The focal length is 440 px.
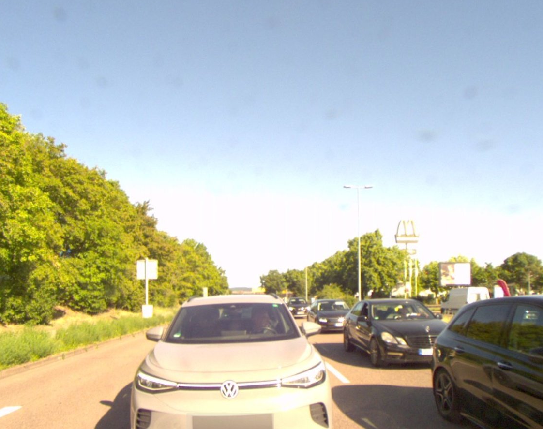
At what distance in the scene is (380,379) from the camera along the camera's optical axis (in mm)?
8349

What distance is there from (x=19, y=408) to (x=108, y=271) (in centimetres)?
2401

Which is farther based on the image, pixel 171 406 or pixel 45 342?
pixel 45 342

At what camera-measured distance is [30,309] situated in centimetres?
1880

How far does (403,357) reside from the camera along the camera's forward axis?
864cm

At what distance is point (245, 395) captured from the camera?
3.42 metres

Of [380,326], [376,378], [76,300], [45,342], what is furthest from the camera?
[76,300]

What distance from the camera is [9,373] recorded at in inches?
365

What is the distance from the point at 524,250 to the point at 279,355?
71477mm

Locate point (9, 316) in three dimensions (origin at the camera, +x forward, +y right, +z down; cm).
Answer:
(1809, -1149, 437)

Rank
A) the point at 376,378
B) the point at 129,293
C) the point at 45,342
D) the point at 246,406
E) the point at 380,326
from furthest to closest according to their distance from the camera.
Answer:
the point at 129,293, the point at 45,342, the point at 380,326, the point at 376,378, the point at 246,406

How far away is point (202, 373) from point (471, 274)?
231 feet

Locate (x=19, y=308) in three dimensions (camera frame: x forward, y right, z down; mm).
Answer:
(18347, -11140, 4060)

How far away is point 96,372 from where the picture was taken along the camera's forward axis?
33.2ft

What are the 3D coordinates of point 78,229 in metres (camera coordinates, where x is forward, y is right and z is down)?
(27.05, -12.07, 0.98)

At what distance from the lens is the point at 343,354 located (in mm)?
12239

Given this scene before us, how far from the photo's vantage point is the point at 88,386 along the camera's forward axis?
8360 mm

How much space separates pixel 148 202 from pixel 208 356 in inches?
1721

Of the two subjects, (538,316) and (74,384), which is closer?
(538,316)

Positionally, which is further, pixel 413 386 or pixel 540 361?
pixel 413 386

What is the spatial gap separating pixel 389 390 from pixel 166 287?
5008 cm

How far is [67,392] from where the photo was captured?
7798 millimetres

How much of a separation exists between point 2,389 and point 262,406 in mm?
7488
